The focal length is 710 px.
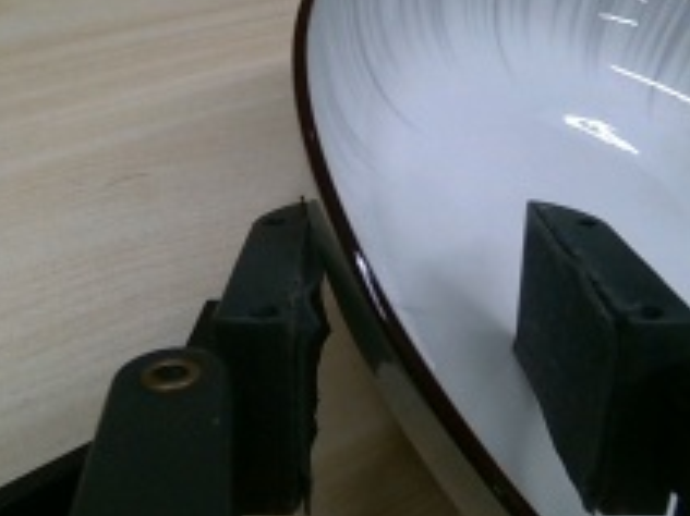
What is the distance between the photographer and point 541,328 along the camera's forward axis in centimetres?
9.6

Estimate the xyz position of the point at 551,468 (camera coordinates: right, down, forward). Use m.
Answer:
(0.032, 0.033, 0.112)

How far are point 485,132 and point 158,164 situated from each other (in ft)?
0.258

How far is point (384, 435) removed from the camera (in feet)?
0.469

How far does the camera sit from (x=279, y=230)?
0.095m

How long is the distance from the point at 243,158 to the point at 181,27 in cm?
4.6

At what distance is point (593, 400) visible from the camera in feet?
0.256

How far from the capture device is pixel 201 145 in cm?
16.9

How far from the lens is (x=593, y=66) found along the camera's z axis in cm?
19.2

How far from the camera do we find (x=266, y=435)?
2.98 inches

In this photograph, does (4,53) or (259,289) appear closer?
(259,289)

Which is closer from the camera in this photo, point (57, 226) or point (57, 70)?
point (57, 226)

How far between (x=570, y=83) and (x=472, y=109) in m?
0.036

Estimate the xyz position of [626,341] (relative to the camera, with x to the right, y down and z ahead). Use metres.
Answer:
(0.029, 0.008, 0.072)

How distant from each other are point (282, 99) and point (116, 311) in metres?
0.074

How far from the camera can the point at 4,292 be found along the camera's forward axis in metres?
0.136

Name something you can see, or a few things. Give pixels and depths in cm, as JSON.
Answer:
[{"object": "top plate", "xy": [583, 164], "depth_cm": 18.6}]

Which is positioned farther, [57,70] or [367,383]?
[57,70]
